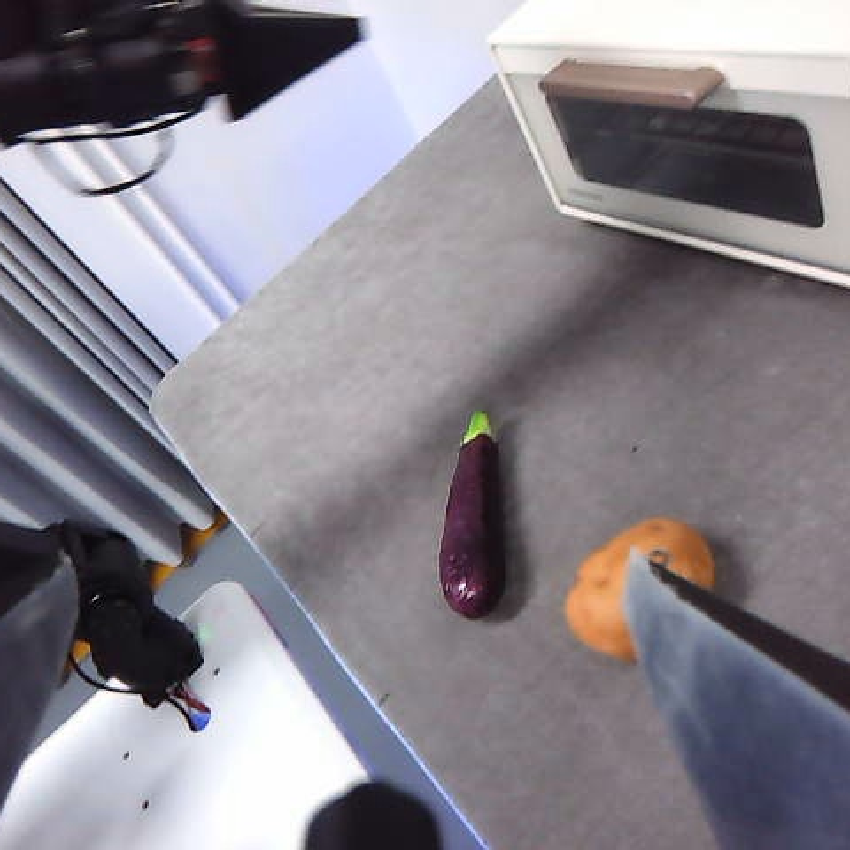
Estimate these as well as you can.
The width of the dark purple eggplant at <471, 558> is 0.040 meters.
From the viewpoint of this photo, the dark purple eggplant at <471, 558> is 0.534 meters away.
